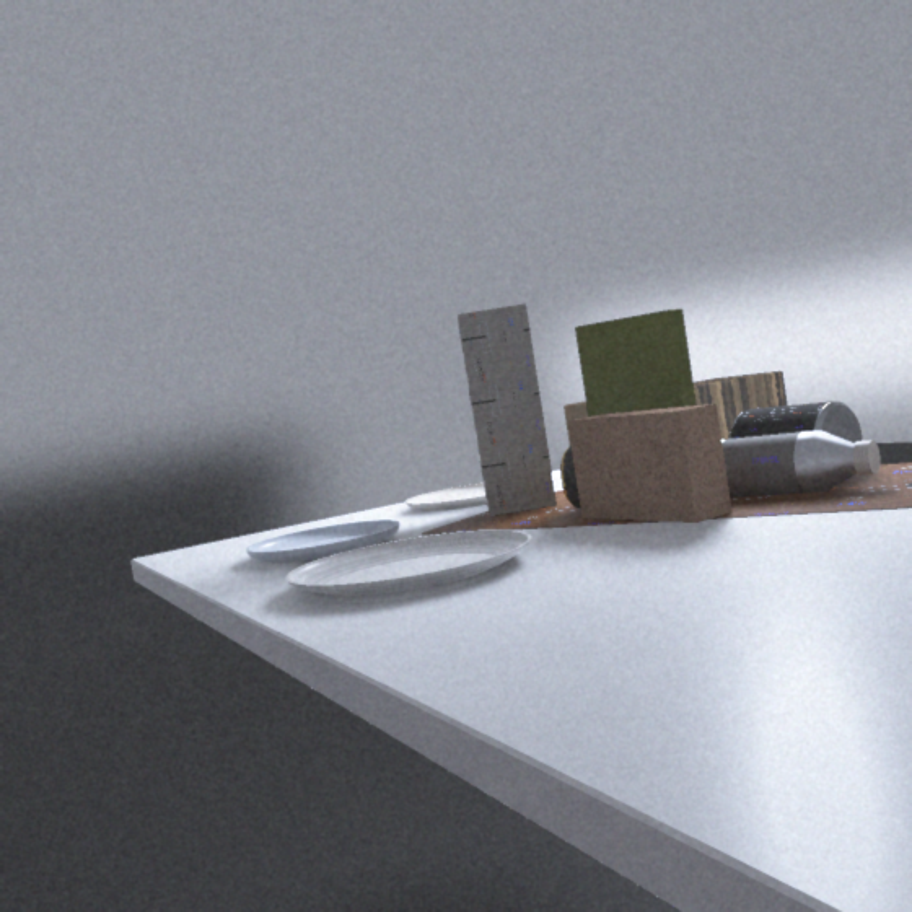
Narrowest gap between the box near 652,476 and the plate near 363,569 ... 11.9 cm
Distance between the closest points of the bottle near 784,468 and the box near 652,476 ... 4.3 cm
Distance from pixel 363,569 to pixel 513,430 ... 29.4 cm
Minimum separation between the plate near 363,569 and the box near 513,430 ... 19.6 cm
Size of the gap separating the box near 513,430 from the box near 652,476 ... 11.7 cm
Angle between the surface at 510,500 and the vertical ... 0°
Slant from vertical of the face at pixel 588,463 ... 0°
